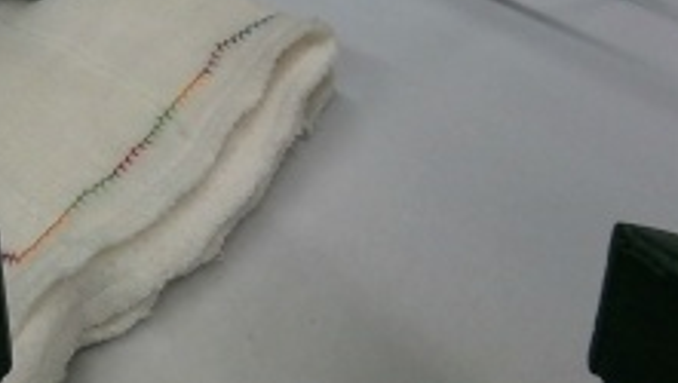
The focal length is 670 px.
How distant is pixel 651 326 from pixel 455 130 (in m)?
0.11

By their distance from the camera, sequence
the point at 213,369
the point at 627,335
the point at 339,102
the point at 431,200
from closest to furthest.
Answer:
1. the point at 627,335
2. the point at 213,369
3. the point at 431,200
4. the point at 339,102

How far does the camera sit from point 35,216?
171mm

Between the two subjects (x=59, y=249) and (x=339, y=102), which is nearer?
(x=59, y=249)

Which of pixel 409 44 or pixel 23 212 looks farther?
pixel 409 44

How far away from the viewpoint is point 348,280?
17.1 cm

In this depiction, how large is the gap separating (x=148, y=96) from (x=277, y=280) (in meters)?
0.07

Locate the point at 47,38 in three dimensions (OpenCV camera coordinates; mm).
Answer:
(-96, -51, 210)

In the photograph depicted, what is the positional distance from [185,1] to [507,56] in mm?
102

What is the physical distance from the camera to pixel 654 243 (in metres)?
0.09

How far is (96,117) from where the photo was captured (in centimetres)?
18.9

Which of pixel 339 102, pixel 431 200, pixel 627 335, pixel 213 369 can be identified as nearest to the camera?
pixel 627 335

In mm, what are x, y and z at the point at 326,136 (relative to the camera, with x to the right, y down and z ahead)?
(-4, -16, 199)

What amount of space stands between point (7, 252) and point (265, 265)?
0.226ft

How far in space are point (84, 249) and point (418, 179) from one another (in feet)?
0.30

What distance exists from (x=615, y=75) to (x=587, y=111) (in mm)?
17

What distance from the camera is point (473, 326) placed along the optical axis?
16.3cm

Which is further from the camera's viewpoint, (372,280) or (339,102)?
(339,102)

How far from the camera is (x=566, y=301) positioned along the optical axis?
6.50 inches

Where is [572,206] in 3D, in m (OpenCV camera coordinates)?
(0.058, 0.004, 0.181)

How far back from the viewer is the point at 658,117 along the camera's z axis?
195mm

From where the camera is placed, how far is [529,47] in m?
0.21

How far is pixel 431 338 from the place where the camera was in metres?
0.16
